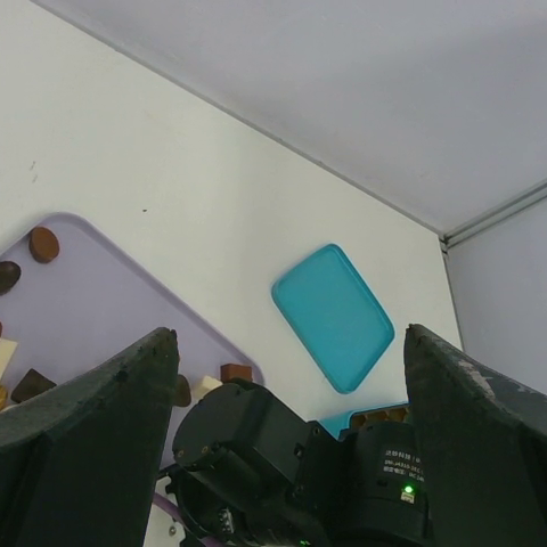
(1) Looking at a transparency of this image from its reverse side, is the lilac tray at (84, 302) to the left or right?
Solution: Right
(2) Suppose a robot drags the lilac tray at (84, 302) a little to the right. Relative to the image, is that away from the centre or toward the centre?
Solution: Toward the centre
